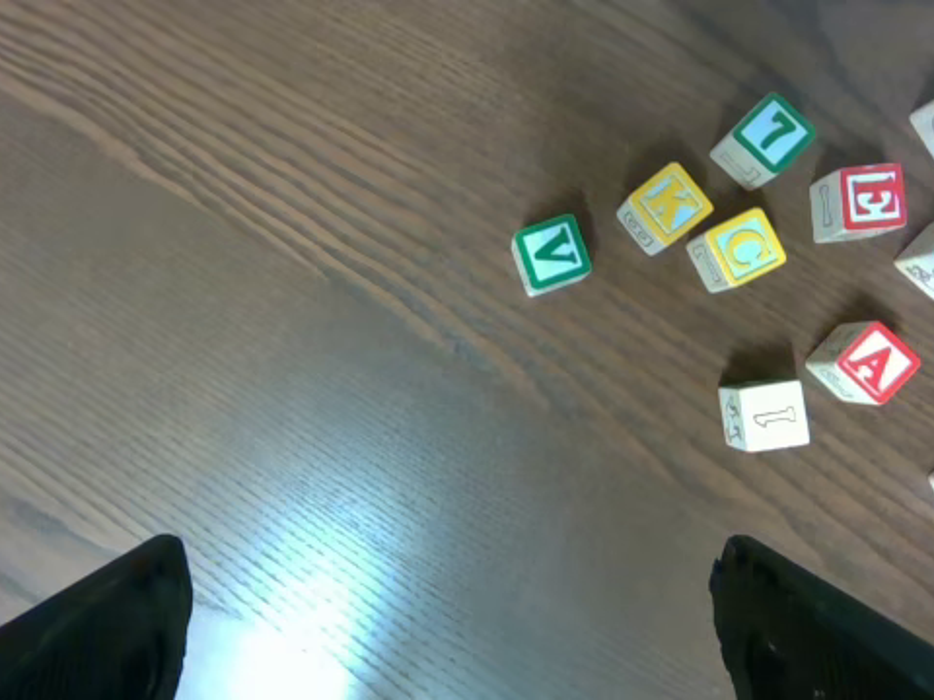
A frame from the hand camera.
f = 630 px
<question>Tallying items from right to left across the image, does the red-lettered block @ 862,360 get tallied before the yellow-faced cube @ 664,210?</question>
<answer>yes</answer>
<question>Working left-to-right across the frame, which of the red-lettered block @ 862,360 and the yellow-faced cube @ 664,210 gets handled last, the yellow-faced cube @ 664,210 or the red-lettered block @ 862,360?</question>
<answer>the red-lettered block</answer>
